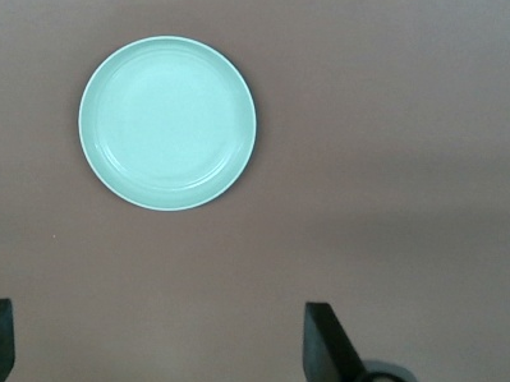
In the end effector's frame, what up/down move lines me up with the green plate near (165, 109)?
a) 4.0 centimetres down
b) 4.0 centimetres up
b
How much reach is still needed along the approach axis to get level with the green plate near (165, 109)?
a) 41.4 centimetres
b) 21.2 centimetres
a
